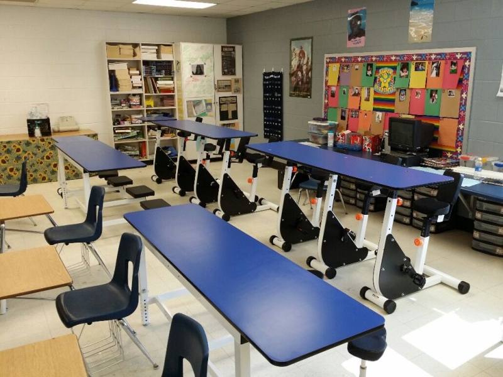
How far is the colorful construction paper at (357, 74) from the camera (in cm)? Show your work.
Endpoints: (357, 63), (355, 86)
True size ~ 34.1 cm
Size in the image = sqrt((357 - 355)**2 + (86 - 63)**2) = 23 px
Focal length ~ 440 px
Depth = focal length * true size / size in the image = 440 * 34.1 / 23 = 652.3 cm
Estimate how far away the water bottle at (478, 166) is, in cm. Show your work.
Endpoints: (479, 157), (477, 178)
True size ~ 23.6 cm
Size in the image = sqrt((479 - 477)**2 + (178 - 157)**2) = 21 px
Depth = focal length * true size / size in the image = 440 * 23.6 / 21 = 494.5 cm
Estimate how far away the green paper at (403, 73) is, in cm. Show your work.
Endpoints: (403, 62), (401, 88)
True size ~ 33.9 cm
Size in the image = sqrt((403 - 401)**2 + (88 - 62)**2) = 26 px
Depth = focal length * true size / size in the image = 440 * 33.9 / 26 = 573.7 cm
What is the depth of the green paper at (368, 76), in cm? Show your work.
Endpoints: (369, 63), (367, 87)
True size ~ 34.3 cm
Size in the image = sqrt((369 - 367)**2 + (87 - 63)**2) = 24 px
Depth = focal length * true size / size in the image = 440 * 34.3 / 24 = 628.8 cm
